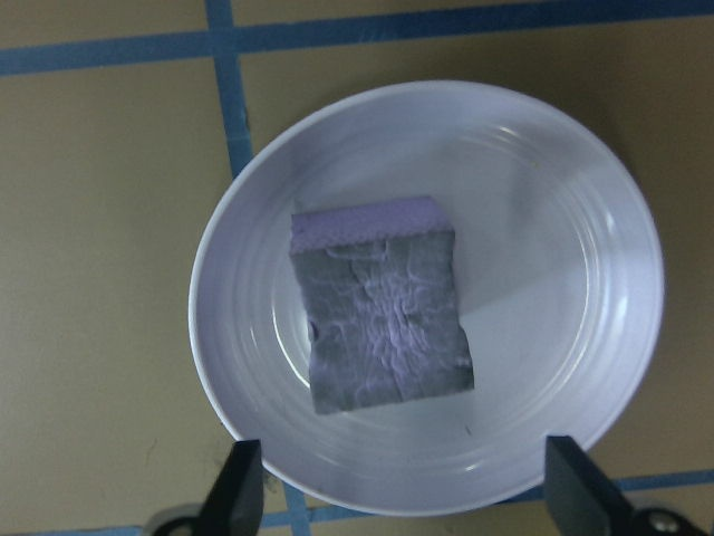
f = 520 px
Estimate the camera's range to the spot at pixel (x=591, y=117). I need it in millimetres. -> That's 217 millimetres.
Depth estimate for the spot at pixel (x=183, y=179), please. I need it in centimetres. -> The spot at pixel (x=183, y=179) sits about 21.9 centimetres away.
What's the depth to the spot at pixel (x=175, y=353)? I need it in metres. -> Estimated at 0.245 metres.
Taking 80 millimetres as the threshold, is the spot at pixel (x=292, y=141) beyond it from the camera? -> yes
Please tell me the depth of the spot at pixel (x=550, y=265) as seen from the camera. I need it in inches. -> The camera is 9.2 inches from the spot at pixel (x=550, y=265).
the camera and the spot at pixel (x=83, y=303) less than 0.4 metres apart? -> yes
